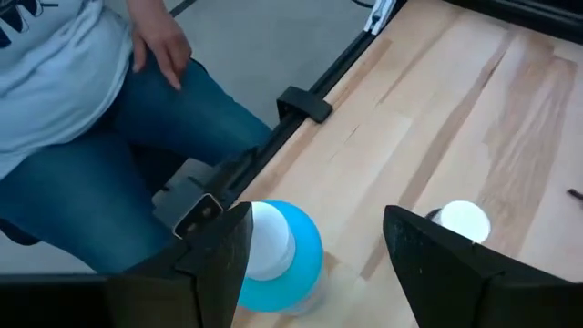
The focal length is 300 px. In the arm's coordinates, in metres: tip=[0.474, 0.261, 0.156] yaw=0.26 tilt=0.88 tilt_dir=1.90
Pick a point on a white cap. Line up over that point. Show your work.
White cap: pixel (271, 251)
Going straight down, the gripper lands at: (319, 242)
Gap right in the picture ≈ -0.020 m
Gap up in the picture ≈ -0.009 m
Picture right, in the arm's axes = (cos(yaw), sin(yaw)) = (cos(0.26), sin(0.26)) = (0.966, 0.257)
Picture up, in the arm's axes = (-sin(yaw), cos(yaw)) = (-0.257, 0.966)
Move = gap right × picture right + gap up × picture up = -0.020 × (0.966, 0.257) + (-0.009) × (-0.257, 0.966) = (-0.017, -0.014) m
Target = tip + move = (0.474, 0.261) + (-0.017, -0.014) = (0.457, 0.247) m
Distance to move = √((-0.017)² + (-0.014)²) = 0.022 m
Lined up before the move (within 0.02 m)? 0.022 ≥ 0.02, so no
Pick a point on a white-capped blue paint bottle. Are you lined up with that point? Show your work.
White-capped blue paint bottle: pixel (284, 281)
Going straight down, the gripper lands at: (319, 242)
Gap right in the picture ≈ -0.016 m
Gap up in the picture ≈ -0.017 m
Picture right, in the arm's axes = (cos(yaw), sin(yaw)) = (cos(0.26), sin(0.26)) = (0.966, 0.257)
Picture up, in the arm's axes = (-sin(yaw), cos(yaw)) = (-0.257, 0.966)
Move = gap right × picture right + gap up × picture up = -0.016 × (0.966, 0.257) + (-0.017) × (-0.257, 0.966) = (-0.011, -0.021) m
Target = tip + move = (0.474, 0.261) + (-0.011, -0.021) = (0.463, 0.240) m
Distance to move = √((-0.011)² + (-0.021)²) = 0.024 m
Lined up (within 0.02 m)? 0.024 ≥ 0.02, so no
